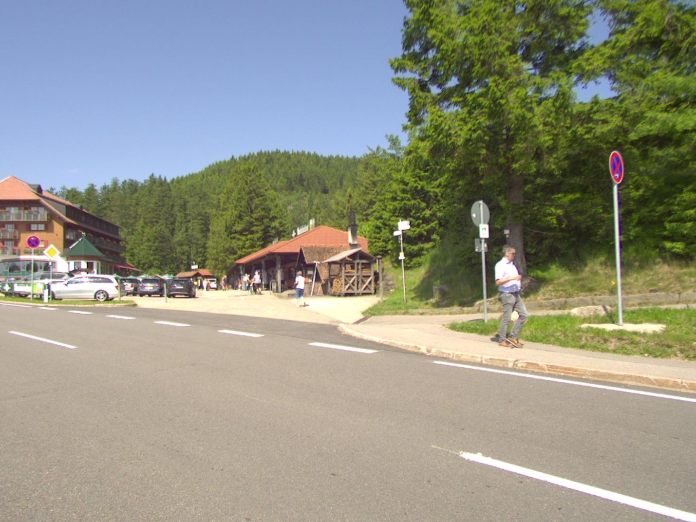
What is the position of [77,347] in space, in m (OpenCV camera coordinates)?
(-5.24, 1.62, 8.93)

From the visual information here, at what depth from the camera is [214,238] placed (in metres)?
77.0

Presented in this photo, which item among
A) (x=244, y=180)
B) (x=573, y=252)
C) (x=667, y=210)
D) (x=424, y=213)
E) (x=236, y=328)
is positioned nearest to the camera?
(x=236, y=328)

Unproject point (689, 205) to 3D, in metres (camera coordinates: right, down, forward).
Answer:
(9.15, -1.47, 14.13)

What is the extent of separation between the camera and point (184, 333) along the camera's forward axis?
11.0 m

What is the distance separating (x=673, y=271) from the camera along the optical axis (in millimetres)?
13934

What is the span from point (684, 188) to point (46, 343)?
17703 millimetres

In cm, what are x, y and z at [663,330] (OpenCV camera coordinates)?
(527, 115, 878)

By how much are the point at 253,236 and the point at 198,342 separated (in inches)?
2706

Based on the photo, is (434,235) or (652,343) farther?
(434,235)

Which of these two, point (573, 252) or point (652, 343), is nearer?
point (652, 343)

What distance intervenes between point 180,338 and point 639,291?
11982 mm

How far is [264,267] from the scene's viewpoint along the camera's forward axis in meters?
44.9

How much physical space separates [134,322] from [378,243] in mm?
22054

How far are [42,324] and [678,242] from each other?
1767cm

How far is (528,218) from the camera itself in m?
15.9

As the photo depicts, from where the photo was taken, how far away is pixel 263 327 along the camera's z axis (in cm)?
1259

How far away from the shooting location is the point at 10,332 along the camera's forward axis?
36.9ft

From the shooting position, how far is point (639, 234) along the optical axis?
15397 millimetres

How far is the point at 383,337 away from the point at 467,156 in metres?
6.12

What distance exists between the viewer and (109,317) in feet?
48.7

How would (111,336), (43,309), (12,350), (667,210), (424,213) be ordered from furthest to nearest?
(424,213)
(43,309)
(667,210)
(111,336)
(12,350)

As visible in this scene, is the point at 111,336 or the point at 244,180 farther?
the point at 244,180
